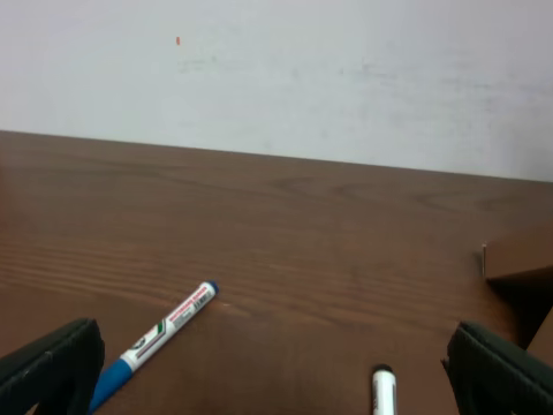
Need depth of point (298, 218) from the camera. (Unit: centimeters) approx. 46.6 cm
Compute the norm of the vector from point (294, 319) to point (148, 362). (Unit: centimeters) approx. 12.2 cm
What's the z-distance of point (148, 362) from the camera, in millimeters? approx. 277 mm
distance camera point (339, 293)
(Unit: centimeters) approx. 35.6 cm
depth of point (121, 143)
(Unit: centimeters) approx. 63.7 cm
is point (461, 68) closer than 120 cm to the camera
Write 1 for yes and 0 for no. 1
